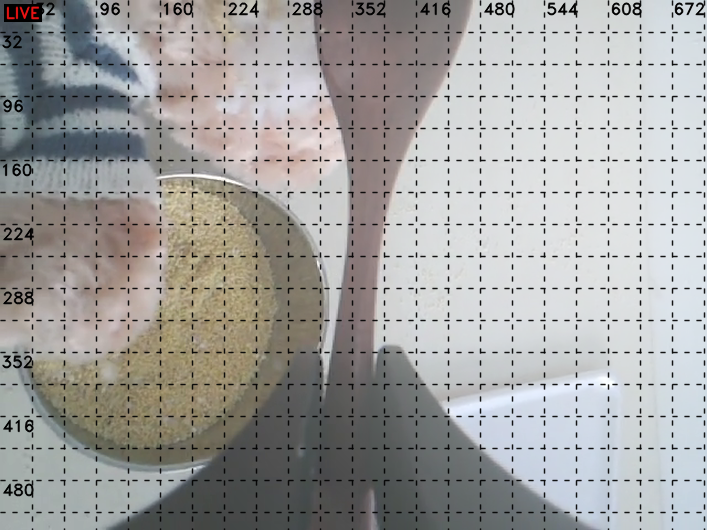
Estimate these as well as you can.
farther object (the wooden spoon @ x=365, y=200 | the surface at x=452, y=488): wooden spoon @ x=365, y=200
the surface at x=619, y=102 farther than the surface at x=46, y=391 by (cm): 25.4
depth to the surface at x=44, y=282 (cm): 14.4
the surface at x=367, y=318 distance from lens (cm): 10.4
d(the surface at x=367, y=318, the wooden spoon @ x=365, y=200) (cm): 2.4
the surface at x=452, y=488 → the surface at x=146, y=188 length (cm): 13.2
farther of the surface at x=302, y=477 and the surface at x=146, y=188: surface at x=146, y=188
